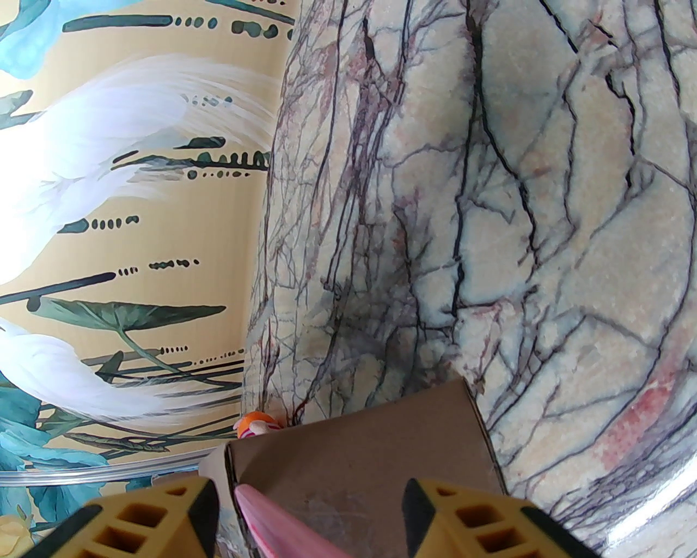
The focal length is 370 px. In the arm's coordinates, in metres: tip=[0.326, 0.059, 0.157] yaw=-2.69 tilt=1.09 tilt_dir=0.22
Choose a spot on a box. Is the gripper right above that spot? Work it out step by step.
Box: pixel (393, 438)
Going straight down, the gripper lands at: (566, 335)
Gap right in the picture ≈ -0.061 m
Gap up in the picture ≈ -0.071 m
Picture right, in the arm's axes = (cos(yaw), sin(yaw)) = (cos(-2.69), sin(-2.69)) = (-0.900, -0.436)
Picture up, in the arm's axes = (-sin(yaw), cos(yaw)) = (0.436, -0.900)
Move = gap right × picture right + gap up × picture up = -0.061 × (-0.900, -0.436) + (-0.071) × (0.436, -0.900) = (0.024, 0.090) m
Goal = tip + move = (0.326, 0.059) + (0.024, 0.090) = (0.350, 0.149) m
Distance to move = √(0.024² + 0.090²) = 0.093 m
Lined up (within 0.02 m)? 0.093 ≥ 0.02, so no
